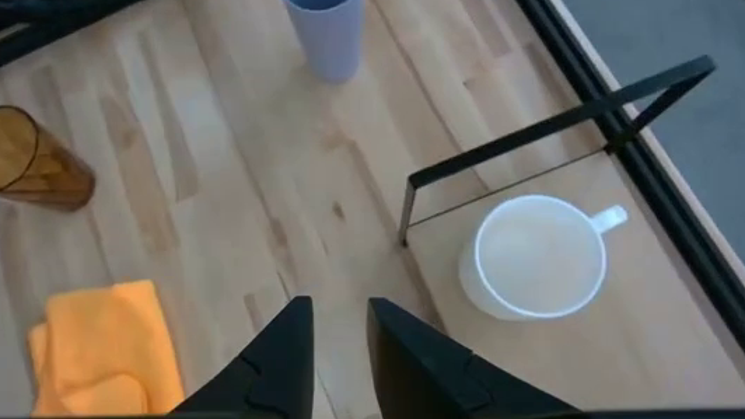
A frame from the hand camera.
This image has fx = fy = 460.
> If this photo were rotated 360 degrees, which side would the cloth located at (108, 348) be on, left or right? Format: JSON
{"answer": "left"}
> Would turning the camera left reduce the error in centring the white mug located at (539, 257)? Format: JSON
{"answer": "no"}
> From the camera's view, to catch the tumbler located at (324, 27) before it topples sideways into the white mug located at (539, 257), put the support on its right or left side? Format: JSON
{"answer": "right"}
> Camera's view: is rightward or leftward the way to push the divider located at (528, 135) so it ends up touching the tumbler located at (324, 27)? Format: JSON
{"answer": "leftward"}
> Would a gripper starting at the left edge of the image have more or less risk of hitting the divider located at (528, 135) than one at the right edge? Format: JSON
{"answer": "less"}
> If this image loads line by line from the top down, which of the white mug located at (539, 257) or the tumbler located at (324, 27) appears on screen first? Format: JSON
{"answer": "the tumbler"}
